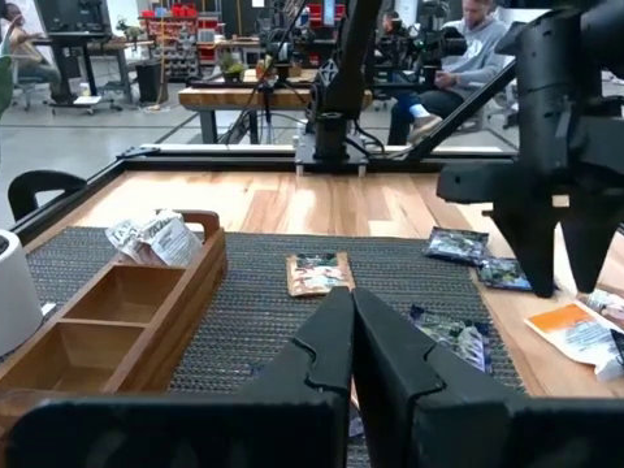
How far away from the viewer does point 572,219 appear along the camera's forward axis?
0.33 metres

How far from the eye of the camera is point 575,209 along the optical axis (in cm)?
32.2

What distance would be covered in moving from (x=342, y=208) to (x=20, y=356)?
1.384ft

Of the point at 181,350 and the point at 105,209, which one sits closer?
the point at 181,350

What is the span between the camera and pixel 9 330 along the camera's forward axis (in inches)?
13.10

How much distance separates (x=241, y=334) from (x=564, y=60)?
32.3 cm

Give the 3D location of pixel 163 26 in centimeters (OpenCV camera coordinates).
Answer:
(-135.4, -189.0, 385.6)

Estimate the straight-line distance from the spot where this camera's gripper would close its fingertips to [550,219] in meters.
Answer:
0.25

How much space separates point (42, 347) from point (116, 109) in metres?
4.58

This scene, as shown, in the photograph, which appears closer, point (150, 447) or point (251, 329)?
point (150, 447)

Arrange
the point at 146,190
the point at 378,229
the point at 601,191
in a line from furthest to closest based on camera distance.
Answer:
the point at 146,190 → the point at 378,229 → the point at 601,191

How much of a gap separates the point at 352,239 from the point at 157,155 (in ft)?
1.52

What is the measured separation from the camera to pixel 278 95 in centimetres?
166.0

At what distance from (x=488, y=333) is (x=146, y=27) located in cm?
437.6

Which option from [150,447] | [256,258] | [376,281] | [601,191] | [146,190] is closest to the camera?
[150,447]

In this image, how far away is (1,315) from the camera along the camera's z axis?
0.32 meters

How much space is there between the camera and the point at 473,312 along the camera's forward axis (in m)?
0.37

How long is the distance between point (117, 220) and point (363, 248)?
33.5 centimetres

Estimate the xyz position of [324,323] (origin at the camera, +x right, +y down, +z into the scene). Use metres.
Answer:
(0.002, 0.017, 0.081)

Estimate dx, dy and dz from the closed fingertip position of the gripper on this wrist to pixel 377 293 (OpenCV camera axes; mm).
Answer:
(51, 37, 295)

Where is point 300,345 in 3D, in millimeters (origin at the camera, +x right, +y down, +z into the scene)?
(-2, 19, 72)

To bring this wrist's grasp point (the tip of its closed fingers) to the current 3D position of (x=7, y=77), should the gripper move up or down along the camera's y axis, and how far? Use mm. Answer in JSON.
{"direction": "up", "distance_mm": 113}

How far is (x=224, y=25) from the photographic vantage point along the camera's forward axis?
12.463 feet

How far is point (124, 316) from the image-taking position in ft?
1.18

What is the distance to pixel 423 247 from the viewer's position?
19.24 inches

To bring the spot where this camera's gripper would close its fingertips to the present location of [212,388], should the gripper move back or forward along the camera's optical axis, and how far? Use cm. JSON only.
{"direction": "forward", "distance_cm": 19.0}

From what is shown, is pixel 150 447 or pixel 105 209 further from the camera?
pixel 105 209
